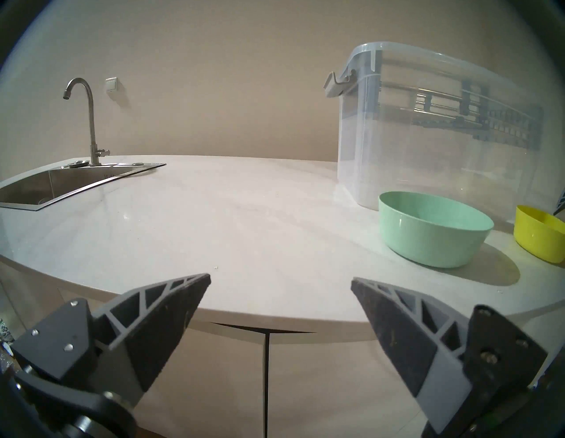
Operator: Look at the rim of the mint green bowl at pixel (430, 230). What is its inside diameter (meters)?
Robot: 0.112 meters
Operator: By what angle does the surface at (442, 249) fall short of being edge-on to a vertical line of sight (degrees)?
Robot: 16°
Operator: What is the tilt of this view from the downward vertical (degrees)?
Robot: 68°
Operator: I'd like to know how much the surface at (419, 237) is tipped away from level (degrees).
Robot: 73°
